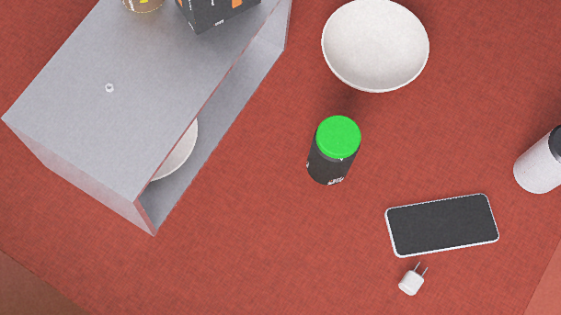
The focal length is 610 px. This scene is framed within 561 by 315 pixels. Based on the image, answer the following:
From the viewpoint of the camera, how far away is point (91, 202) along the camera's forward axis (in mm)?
899

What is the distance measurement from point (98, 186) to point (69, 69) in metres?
0.159

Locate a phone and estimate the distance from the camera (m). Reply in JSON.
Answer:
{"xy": [440, 225], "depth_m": 0.909}

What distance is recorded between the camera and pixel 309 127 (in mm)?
962

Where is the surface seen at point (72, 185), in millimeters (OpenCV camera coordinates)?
(-320, 42, 907)

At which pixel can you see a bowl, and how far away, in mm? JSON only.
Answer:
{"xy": [374, 45], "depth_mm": 1015}

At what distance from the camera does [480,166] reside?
3.129 feet

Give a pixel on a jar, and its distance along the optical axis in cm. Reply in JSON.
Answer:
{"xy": [333, 150], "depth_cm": 81.2}

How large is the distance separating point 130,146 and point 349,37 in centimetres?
44.6

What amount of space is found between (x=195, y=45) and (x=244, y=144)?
20.6cm

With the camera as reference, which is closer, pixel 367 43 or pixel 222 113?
pixel 222 113

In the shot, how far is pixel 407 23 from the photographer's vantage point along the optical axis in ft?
3.264

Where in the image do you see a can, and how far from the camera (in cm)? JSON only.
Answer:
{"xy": [555, 158], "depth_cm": 83.6}

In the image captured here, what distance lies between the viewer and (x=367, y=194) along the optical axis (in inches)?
36.54

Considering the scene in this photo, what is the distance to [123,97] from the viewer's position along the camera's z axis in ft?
2.500

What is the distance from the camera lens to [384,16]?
1.007 m

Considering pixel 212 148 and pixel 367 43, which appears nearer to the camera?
pixel 212 148

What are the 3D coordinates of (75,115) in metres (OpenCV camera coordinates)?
(-0.259, -0.054, 0.750)

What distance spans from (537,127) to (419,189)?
0.715ft

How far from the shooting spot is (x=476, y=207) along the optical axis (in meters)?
0.922
